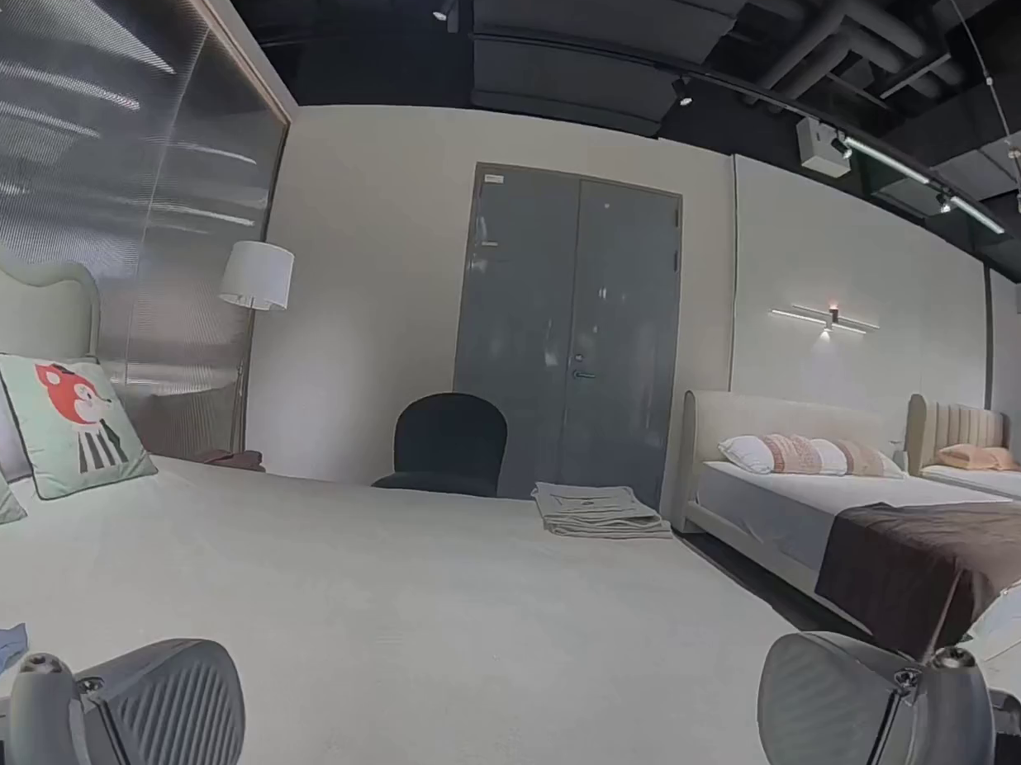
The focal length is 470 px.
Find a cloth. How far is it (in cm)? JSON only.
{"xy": [571, 509], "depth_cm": 114.2}
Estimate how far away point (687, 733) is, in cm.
37.5
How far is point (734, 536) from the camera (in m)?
2.215
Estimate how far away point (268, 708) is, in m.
0.350
